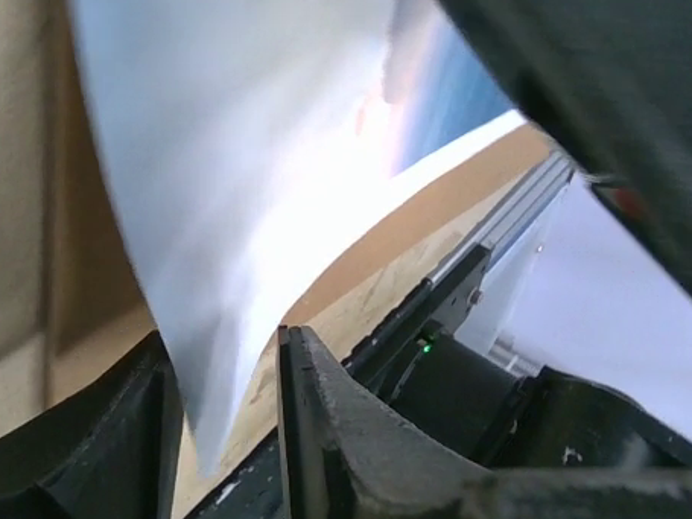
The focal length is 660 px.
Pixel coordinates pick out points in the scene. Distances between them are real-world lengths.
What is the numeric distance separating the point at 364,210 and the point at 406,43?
0.213ft

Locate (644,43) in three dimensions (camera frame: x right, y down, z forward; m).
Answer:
(0.028, -0.021, 0.065)

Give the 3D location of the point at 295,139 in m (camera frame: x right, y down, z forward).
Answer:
(-0.014, -0.033, 0.176)

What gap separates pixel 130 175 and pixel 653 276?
585 millimetres

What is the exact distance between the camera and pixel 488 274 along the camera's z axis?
50.9 cm

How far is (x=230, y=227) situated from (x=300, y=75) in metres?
0.04

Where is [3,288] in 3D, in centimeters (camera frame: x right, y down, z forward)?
(-6.6, 0.6, 12.0)

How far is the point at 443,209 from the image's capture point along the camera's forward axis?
329 mm

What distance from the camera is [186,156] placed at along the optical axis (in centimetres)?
13.9

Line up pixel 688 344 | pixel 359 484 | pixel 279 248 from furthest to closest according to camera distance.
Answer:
pixel 688 344, pixel 279 248, pixel 359 484

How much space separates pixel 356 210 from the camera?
23.6 cm

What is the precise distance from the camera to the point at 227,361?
0.640 feet

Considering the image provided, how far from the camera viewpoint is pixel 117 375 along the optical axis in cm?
10.5

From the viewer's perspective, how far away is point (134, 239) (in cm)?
13.5

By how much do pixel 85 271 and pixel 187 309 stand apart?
1.28 inches

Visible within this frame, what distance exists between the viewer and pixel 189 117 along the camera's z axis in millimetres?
134

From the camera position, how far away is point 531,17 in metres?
0.07

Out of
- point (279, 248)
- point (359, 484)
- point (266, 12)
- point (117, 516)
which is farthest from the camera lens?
point (279, 248)

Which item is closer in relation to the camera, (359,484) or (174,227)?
(359,484)

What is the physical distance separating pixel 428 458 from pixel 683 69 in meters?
0.05

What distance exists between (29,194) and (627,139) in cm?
9.7

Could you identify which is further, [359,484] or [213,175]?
[213,175]

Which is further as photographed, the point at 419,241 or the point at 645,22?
the point at 419,241
